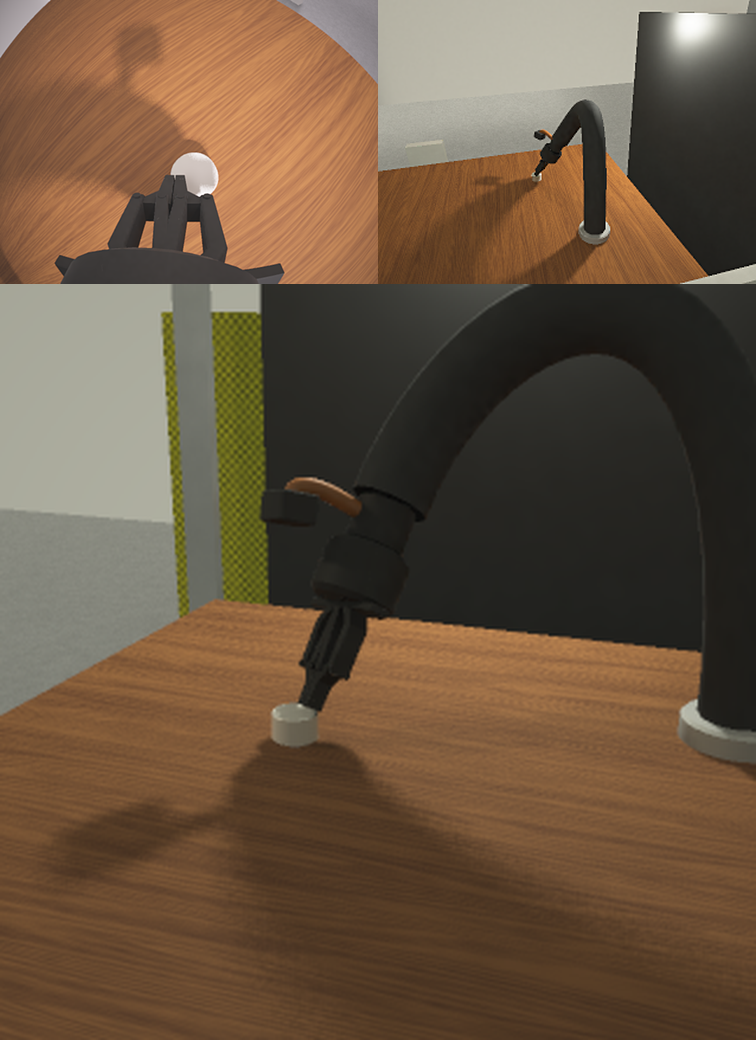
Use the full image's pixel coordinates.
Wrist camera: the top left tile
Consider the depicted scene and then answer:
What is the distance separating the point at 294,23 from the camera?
183mm

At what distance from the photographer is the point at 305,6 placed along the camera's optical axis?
1.187 metres

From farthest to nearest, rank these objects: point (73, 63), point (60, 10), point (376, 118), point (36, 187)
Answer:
point (60, 10) → point (73, 63) → point (36, 187) → point (376, 118)

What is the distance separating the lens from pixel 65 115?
0.216 m

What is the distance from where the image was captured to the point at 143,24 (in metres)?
0.229

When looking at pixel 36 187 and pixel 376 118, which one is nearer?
pixel 376 118

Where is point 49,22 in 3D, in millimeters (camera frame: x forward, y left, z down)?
(332, 381, -326)

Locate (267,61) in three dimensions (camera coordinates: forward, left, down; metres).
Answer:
(0.177, -0.085, -0.087)

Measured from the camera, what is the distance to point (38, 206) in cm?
19.2

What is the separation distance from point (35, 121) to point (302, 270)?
0.403m

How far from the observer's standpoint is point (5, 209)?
21.0 cm

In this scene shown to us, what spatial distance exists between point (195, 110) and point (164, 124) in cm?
3.3

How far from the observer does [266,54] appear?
0.179m

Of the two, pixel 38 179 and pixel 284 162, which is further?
pixel 38 179

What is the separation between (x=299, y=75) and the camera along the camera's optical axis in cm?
16.6

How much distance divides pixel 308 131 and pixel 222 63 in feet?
0.367

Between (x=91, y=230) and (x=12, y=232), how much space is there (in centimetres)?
21.9
